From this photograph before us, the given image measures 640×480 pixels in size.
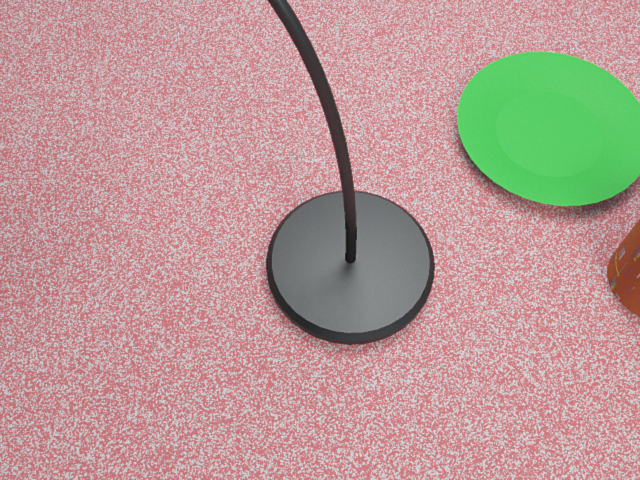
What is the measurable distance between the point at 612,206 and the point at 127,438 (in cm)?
44.7

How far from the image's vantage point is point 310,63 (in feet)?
1.392

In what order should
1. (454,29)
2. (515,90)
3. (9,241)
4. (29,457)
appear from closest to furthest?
1. (29,457)
2. (9,241)
3. (515,90)
4. (454,29)

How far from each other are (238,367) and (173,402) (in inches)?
2.18

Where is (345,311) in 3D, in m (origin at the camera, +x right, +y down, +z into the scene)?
(0.020, 0.056, 0.583)

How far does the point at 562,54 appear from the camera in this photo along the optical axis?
71.2 cm

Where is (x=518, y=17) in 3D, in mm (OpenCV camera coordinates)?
(202, -227, 758)

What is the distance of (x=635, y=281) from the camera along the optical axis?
570 mm

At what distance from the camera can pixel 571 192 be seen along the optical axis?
2.107 feet

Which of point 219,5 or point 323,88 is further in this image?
point 219,5

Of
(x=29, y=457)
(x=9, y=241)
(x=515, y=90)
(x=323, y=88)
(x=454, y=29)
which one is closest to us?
(x=323, y=88)

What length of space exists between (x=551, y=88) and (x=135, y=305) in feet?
1.416

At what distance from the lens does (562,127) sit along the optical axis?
0.686m

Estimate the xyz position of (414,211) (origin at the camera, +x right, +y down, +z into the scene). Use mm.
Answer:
(82, -25, 647)

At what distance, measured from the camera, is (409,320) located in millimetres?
585

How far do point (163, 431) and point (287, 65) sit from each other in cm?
36.7

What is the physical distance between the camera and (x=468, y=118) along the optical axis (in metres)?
0.678

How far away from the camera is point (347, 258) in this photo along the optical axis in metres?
0.597

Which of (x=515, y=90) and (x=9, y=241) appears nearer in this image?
(x=9, y=241)

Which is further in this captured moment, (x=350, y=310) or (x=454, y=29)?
(x=454, y=29)

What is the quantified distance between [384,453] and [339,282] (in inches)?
5.34

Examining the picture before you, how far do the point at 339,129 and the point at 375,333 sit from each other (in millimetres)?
183

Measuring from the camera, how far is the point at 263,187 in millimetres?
659
